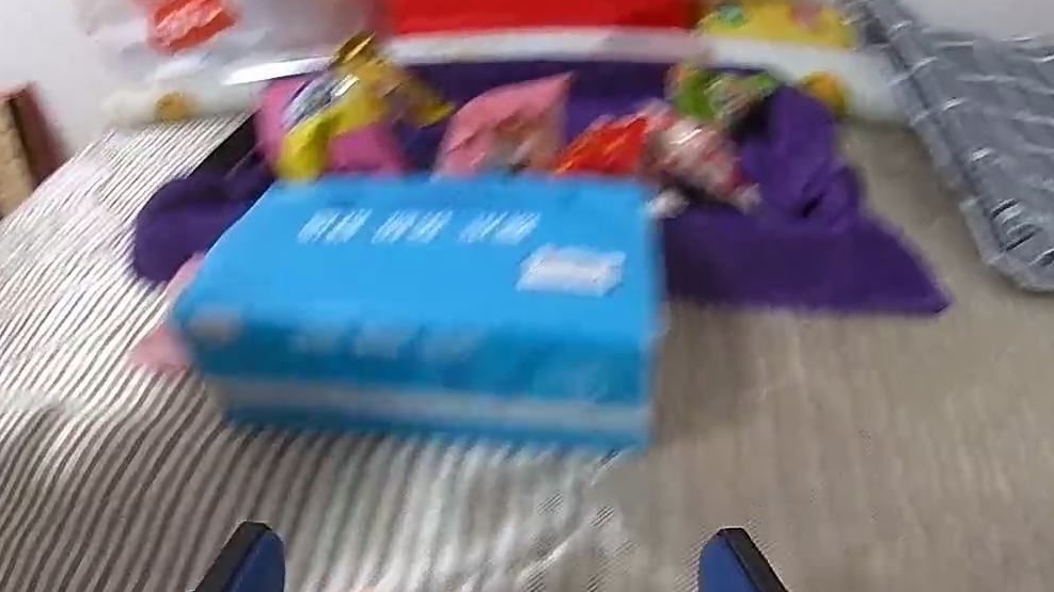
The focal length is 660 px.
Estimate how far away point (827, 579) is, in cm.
16.7
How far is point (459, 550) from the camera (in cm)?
18.7
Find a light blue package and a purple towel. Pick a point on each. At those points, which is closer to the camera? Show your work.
Light blue package: pixel (373, 303), depth: about 18.6 cm
Purple towel: pixel (806, 250), depth: about 23.7 cm
Comparison: 18.6 < 23.7
Closer to the camera: light blue package
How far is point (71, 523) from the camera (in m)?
0.20
